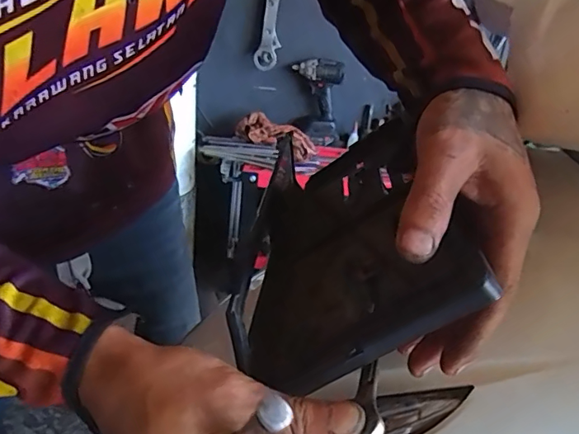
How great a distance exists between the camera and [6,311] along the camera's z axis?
0.245m

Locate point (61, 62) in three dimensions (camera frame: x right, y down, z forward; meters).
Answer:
(-0.125, -0.085, 0.267)

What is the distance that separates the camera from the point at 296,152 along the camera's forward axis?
1322 mm

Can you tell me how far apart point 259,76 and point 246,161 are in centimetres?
32.2

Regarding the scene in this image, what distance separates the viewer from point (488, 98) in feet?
0.826

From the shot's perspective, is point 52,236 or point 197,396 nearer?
point 197,396

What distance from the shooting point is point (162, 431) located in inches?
7.89

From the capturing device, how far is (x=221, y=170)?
1195 millimetres

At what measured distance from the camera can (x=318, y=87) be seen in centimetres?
135.2

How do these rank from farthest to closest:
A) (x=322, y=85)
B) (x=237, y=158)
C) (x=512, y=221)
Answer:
(x=322, y=85), (x=237, y=158), (x=512, y=221)

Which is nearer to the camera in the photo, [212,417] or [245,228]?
[212,417]

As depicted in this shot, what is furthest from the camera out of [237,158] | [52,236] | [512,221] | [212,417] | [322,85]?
[322,85]

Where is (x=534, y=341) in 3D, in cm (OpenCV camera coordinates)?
(13.2, 6.7, 26.3)

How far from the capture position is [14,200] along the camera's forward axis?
0.406 metres

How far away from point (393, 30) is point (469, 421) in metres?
0.239

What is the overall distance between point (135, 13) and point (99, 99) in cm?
6.2

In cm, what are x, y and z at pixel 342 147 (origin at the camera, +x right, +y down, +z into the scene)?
(15.4, -20.2, 141.5)

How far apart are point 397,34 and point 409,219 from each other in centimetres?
15.3

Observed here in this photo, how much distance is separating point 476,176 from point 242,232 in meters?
1.024

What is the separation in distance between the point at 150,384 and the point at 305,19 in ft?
4.193

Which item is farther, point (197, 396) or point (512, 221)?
point (512, 221)

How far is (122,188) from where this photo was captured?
0.486 m

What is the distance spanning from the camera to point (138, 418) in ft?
0.676
